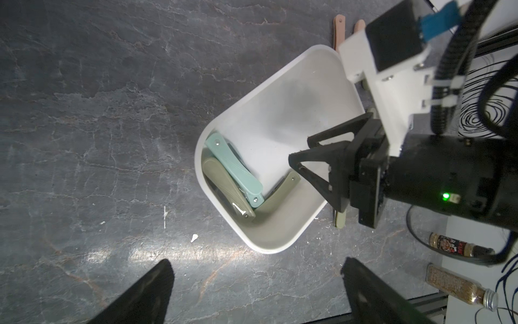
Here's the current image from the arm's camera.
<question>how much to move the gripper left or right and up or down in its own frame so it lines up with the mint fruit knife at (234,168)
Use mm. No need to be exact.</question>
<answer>28 mm to the left; 21 mm down</answer>
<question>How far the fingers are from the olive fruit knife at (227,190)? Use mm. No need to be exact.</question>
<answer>Around 138 mm</answer>
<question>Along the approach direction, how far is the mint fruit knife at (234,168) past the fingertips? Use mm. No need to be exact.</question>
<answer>Around 141 mm</answer>
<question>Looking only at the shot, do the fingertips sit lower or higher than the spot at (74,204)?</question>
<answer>Lower</answer>
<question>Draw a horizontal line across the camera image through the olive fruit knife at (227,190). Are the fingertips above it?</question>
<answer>No</answer>
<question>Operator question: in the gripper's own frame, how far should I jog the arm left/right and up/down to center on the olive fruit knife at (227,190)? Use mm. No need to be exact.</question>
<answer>37 mm to the left; 42 mm down</answer>
